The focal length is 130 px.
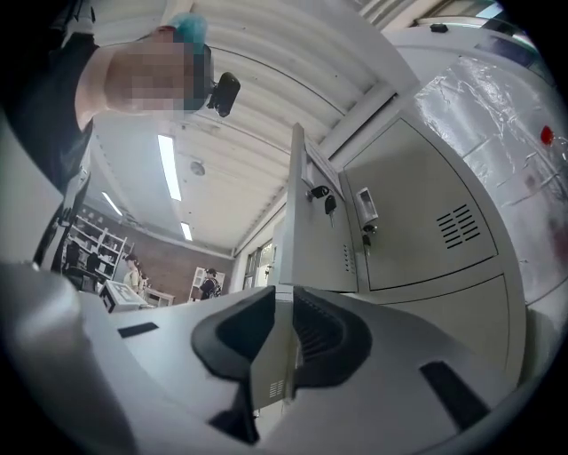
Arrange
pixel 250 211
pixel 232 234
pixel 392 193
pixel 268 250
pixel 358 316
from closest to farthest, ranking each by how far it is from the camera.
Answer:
pixel 358 316
pixel 392 193
pixel 250 211
pixel 268 250
pixel 232 234

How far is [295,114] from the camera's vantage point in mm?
1138

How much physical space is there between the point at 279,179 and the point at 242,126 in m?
0.88

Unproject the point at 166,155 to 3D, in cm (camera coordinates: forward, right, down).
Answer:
(115.4, -134.0, -77.5)

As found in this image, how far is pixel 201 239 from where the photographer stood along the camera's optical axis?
427.6 centimetres

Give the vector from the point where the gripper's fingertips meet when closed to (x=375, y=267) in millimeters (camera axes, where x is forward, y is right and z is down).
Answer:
(153, 216, 47)

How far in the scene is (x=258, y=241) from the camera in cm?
322.7

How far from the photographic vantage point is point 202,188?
215.7 cm

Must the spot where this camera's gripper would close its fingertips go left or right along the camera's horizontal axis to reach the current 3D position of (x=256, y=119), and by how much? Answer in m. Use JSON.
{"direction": "left", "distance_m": 0.280}

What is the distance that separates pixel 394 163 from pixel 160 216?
477.6cm

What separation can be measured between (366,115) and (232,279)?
4.90 m

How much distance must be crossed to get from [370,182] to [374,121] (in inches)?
43.11

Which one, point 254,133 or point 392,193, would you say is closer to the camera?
point 392,193

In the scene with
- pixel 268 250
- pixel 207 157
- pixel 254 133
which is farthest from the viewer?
pixel 268 250

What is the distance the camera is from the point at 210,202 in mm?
2481

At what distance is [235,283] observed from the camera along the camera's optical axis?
12.137 ft

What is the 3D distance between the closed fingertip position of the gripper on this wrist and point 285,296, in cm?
51.1

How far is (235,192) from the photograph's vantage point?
7.291 ft

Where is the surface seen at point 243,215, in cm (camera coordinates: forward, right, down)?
(282.6, -85.3, -17.3)

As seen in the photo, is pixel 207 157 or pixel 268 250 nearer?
pixel 207 157

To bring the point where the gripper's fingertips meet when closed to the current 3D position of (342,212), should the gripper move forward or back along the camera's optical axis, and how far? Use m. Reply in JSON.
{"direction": "forward", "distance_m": 0.252}

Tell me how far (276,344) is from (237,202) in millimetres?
2392

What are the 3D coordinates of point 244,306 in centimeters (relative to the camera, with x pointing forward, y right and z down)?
(7.1, -2.3, 4.9)

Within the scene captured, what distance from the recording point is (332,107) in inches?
40.61

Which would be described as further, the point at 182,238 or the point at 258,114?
the point at 182,238

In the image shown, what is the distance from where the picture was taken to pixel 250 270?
12.321ft

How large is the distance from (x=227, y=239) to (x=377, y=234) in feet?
14.05
